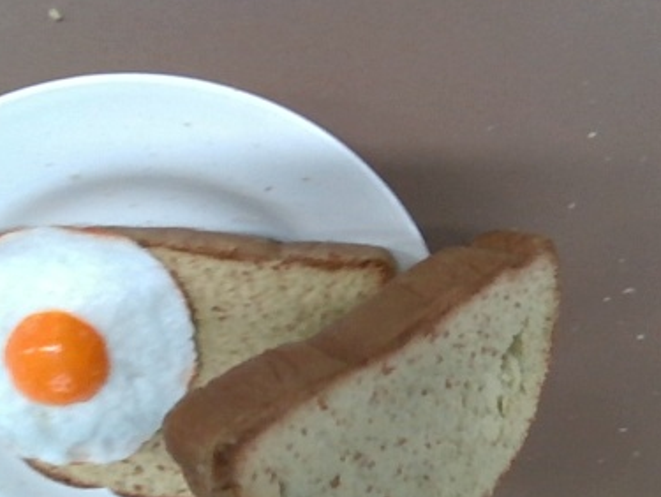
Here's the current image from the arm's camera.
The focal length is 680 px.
Is pixel column 233, row 258 less than 7 inches away from where the picture was taken?
(1) Yes (2) No

2

What's the depth to pixel column 478, row 110?
(1) 6.3 inches (2) 18.6 inches (3) 10.8 inches

3

Going by depth from the camera, is pixel column 64, row 304 the nearer one relative to pixel column 561, row 178?
(1) No (2) Yes

2

Report the point-to-point distance between pixel column 561, row 178 and pixel column 316, row 155.
(1) 7.8 inches (2) 1.5 inches (3) 2.6 inches (4) 4.5 inches

4

depth of pixel column 85, row 295
(1) 5.9 inches (2) 9.0 inches (3) 3.9 inches

2

